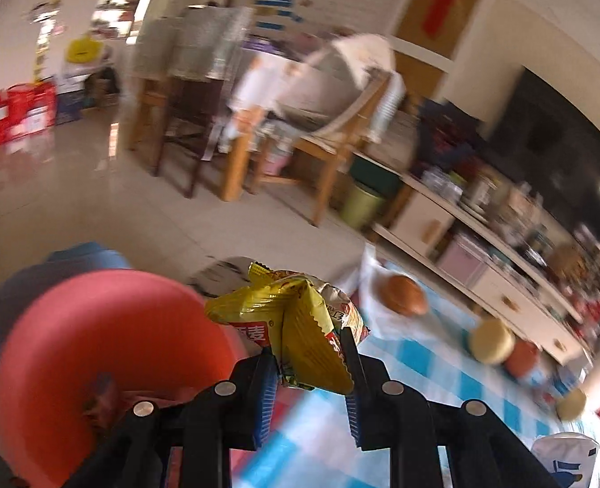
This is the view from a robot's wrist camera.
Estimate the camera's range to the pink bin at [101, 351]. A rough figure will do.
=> 225 mm.
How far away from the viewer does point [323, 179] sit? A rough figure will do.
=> 1364 mm.
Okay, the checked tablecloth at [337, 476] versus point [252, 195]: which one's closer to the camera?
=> The checked tablecloth at [337, 476].
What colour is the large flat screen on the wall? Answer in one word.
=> Black
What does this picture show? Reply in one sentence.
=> A black gripper holds a crumpled yellow packet near a round pinkish-red bin and a blue and white checked cloth, with chairs, a cabinet and a TV in the blurry room behind.
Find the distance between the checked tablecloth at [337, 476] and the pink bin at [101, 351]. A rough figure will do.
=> 270 mm.
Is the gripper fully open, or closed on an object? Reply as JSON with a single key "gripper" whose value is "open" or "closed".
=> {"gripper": "closed"}
